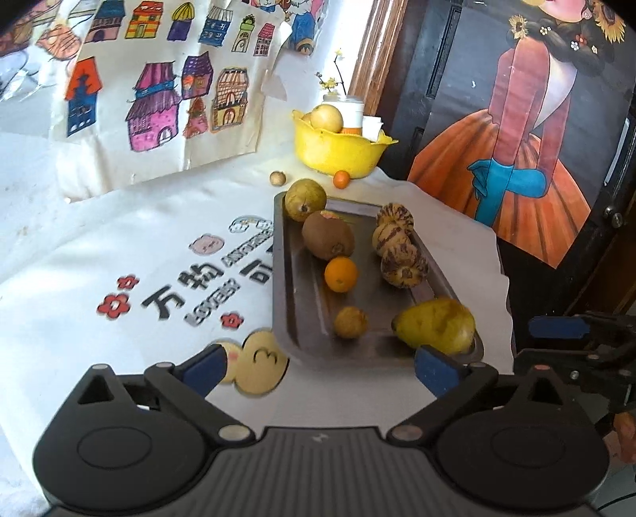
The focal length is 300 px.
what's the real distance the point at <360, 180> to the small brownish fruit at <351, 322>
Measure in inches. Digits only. 16.5
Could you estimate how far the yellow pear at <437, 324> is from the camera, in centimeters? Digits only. 22.4
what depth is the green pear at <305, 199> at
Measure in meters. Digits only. 0.350
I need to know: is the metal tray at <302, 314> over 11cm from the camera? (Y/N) Y.
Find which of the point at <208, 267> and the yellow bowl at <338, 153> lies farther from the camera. yellow bowl at <338, 153>
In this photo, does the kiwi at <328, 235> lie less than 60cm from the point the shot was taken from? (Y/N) Y.
